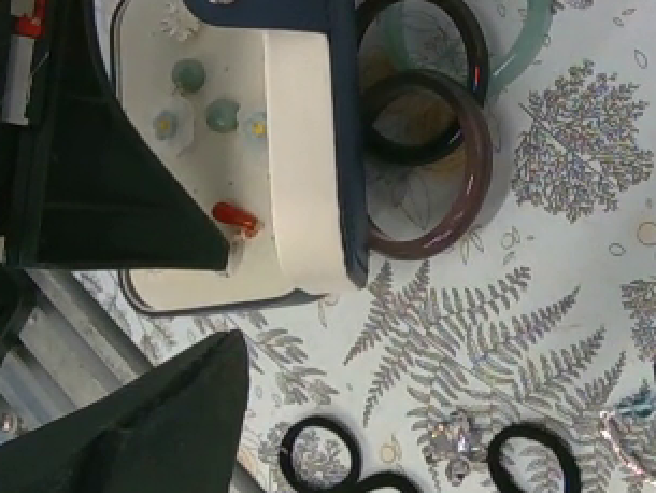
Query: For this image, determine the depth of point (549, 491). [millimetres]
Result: Somewhere near 320mm.
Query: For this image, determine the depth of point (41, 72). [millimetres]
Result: Somewhere near 286mm.
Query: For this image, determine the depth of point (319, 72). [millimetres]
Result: Somewhere near 246mm.
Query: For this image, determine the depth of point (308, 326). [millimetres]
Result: Somewhere near 385mm.
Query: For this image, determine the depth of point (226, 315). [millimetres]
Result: Somewhere near 409mm.
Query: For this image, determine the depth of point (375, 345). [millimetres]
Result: Somewhere near 367mm.
